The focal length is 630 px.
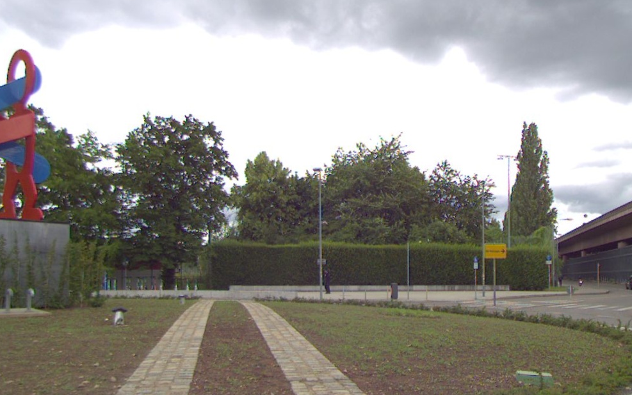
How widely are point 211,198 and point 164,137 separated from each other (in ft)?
20.2

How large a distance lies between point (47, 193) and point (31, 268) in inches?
1369

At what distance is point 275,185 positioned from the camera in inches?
2695

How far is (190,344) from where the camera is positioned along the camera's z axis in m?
9.92

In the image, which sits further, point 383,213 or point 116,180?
point 383,213

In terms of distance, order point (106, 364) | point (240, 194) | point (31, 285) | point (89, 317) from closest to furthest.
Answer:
point (106, 364)
point (89, 317)
point (31, 285)
point (240, 194)

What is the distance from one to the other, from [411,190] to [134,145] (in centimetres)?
2609

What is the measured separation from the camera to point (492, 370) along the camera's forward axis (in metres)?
8.12

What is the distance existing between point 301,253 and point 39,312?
39.2 m

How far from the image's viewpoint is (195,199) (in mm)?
52654

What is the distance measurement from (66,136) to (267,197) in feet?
67.2

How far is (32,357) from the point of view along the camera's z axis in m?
8.48

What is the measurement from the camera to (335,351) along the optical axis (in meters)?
9.40

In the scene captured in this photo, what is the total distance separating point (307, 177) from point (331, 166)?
4.55m

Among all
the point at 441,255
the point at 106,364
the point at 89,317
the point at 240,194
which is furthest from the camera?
the point at 240,194

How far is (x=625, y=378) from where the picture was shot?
7801 mm

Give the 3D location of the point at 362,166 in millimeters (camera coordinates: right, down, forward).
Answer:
(4610, -2884, 63052)

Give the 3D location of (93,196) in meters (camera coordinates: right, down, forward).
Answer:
(-18.04, -0.01, 52.32)

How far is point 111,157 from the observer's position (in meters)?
55.8

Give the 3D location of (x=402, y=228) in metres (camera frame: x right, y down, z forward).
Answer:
(8.28, 2.85, 59.91)

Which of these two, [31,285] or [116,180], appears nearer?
[31,285]

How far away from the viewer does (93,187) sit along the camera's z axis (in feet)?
184

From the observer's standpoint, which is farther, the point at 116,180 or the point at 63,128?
the point at 63,128
